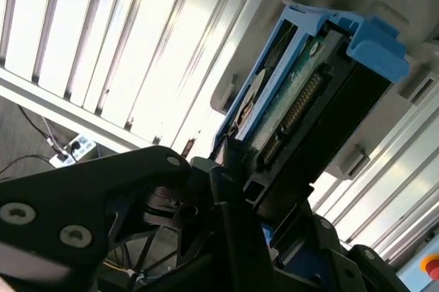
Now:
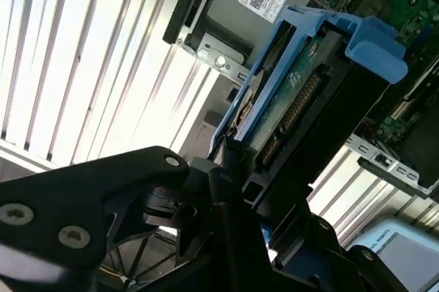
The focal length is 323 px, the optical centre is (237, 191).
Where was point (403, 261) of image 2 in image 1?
out of view
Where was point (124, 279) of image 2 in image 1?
[130, 273]
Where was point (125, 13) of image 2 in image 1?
out of view
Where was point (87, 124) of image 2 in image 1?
[93, 20]
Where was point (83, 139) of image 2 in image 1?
[86, 47]
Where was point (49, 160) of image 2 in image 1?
[35, 84]
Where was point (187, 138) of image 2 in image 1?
[243, 41]
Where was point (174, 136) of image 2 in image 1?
[223, 39]
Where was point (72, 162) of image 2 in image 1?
[69, 86]
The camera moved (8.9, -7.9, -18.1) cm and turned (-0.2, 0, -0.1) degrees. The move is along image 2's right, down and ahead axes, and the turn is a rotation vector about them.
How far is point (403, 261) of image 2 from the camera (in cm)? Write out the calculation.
In image 1: out of view, so can't triangulate
Depth by eye: about 61.3 cm
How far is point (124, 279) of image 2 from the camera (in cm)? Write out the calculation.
In image 1: (130, 273)
Lens distortion: small
Without the rotation = (130, 273) rotated by (0.2, 0, 0.1) degrees = (130, 272)
Parallax in y = 272 - 279 = -7 px, too small to triangulate
Depth by eye: about 143.9 cm
